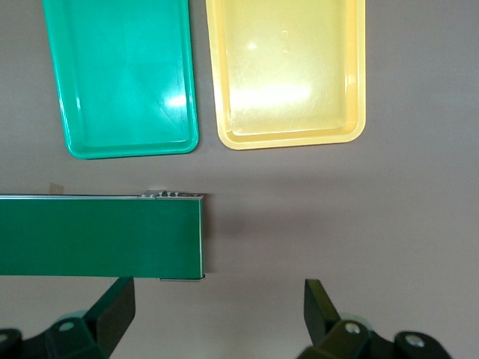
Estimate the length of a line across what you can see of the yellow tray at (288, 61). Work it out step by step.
Actual size ≈ 26.5 cm
Opposite edges: (213, 74), (364, 74)
Apparent size = 364 − 213 = 151 px
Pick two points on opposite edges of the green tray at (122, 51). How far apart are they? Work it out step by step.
Actual size ≈ 25.2 cm
Opposite edges: (56, 81), (192, 70)
Apparent size = √((192 − 56)² + (81 − 70)²) = 136 px
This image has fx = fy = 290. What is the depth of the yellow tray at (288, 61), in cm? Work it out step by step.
Depth = focal length × actual size / apparent size = 290 × 26.5 / 151 = 50.9 cm
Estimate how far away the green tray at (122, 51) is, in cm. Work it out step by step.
Depth = focal length × actual size / apparent size = 290 × 25.2 / 136 = 53.7 cm
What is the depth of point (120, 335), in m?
0.131
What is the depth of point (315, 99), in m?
0.534
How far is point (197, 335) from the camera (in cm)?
62.4
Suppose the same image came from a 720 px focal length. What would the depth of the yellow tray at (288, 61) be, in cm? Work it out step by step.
Depth = focal length × actual size / apparent size = 720 × 26.5 / 151 = 126.4 cm
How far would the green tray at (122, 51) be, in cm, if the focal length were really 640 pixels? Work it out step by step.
Depth = focal length × actual size / apparent size = 640 × 25.2 / 136 = 118.6 cm
